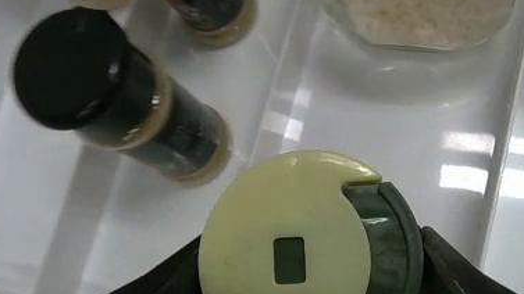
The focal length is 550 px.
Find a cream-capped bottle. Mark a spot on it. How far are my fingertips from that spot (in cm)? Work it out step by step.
Where the fingertips would meet: at (321, 240), depth ≈ 14.9 cm
Cream-capped bottle: at (282, 248), depth ≈ 10.9 cm
Forward = object depth - fingertip depth = 10.9 - 14.9 = -4.0 cm
Right of the fingertips ≈ -0.6 cm
Down from the fingertips ≈ -0.3 cm
Straight-line distance = √(forward² + right² + down²) = √((-4.0)² + (-0.6)² + (-0.3)²) = 4.1 cm
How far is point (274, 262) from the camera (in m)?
0.109
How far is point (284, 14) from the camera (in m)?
0.282
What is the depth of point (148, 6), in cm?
27.8
